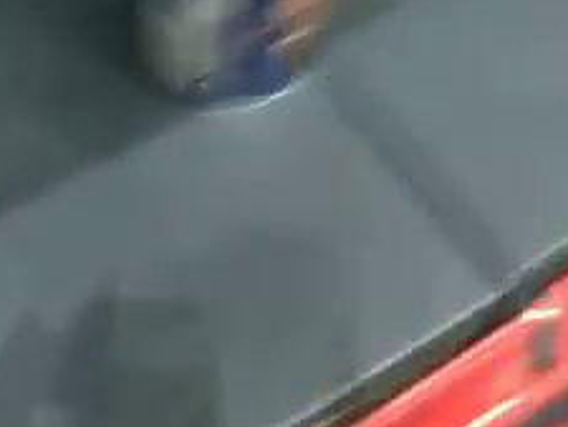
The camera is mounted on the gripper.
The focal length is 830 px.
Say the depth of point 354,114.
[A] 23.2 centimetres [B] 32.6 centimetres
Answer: B
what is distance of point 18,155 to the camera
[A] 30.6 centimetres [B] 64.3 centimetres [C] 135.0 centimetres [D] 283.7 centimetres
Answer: A
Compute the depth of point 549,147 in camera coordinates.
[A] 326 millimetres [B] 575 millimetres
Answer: A
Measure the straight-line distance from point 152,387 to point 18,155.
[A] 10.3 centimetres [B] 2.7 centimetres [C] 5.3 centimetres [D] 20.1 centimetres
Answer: A
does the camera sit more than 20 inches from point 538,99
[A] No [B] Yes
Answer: A
